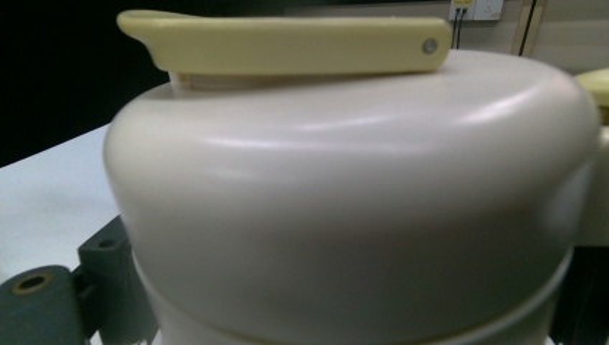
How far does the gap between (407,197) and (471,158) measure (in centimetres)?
1.2

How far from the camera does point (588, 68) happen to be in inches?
44.37

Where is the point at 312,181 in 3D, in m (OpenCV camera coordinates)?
(0.001, 0.001, 0.046)

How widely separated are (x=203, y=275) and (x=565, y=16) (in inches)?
59.92

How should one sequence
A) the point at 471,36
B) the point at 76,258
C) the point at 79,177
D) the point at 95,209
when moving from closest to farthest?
1. the point at 76,258
2. the point at 95,209
3. the point at 79,177
4. the point at 471,36

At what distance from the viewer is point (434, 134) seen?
48mm

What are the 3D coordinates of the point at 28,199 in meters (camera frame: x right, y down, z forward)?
(-0.273, 0.027, 0.306)

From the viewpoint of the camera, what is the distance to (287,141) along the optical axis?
0.160ft

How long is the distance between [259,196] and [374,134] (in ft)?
0.065

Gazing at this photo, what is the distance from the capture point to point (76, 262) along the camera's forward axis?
0.739 ft

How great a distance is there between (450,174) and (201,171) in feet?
0.124

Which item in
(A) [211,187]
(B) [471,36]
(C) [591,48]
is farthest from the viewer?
(B) [471,36]

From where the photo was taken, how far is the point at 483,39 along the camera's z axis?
1.266m

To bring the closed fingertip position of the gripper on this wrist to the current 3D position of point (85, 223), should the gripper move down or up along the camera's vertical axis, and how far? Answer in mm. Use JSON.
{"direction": "down", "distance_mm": 37}

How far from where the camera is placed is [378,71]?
6.2 cm

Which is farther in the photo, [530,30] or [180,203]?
[530,30]

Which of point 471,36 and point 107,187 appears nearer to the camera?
point 107,187

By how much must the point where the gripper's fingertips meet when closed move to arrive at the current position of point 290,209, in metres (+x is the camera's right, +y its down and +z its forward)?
(-0.011, -0.001, -0.066)

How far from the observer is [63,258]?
9.07 inches

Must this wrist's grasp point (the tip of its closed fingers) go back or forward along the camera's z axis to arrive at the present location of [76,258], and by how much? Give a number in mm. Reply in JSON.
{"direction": "forward", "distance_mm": 117}

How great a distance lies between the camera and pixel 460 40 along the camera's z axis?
4.325 feet

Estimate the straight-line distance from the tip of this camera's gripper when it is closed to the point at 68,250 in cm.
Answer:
23.3

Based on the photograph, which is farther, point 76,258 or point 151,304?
point 76,258

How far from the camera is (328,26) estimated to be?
0.187ft

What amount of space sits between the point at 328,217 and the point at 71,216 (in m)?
0.313

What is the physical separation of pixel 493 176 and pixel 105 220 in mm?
297

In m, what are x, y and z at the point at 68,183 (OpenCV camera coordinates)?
(-0.247, 0.012, 0.324)
